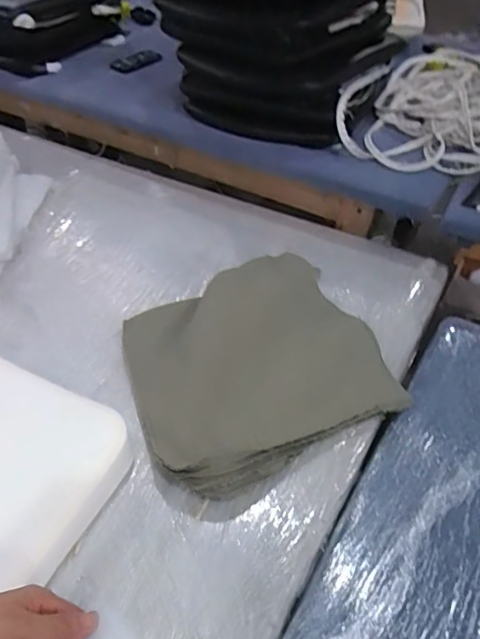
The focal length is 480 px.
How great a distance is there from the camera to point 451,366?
951 millimetres

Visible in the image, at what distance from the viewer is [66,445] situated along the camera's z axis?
2.471 feet

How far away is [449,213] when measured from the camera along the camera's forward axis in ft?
3.671

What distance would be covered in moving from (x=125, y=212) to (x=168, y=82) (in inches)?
19.38

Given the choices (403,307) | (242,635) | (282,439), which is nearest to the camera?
(242,635)

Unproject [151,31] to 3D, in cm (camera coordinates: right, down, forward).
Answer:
(-33.1, -98.9, 190.7)

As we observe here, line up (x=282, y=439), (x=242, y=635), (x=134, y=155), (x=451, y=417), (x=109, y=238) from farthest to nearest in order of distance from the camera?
(x=134, y=155), (x=109, y=238), (x=451, y=417), (x=282, y=439), (x=242, y=635)

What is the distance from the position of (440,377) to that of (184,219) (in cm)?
74.4

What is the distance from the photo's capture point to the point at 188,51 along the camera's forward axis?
4.283 feet

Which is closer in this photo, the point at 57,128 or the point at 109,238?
the point at 109,238

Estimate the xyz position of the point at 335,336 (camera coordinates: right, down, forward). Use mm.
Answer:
(174, 42, 927)

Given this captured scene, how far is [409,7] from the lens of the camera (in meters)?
1.674

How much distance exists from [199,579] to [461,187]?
1.003 meters

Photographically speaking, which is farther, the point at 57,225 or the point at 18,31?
the point at 18,31

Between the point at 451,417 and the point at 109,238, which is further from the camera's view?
the point at 109,238

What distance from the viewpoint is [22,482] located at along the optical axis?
710mm

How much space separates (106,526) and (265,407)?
32.3 centimetres

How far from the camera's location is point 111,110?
1505mm

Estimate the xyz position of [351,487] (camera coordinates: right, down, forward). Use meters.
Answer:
(0.182, 0.279, 0.768)

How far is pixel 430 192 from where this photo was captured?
1.203 metres

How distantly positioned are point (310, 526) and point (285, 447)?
0.420 feet

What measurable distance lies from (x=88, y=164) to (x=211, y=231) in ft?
1.656

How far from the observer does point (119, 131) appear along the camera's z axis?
1512 millimetres
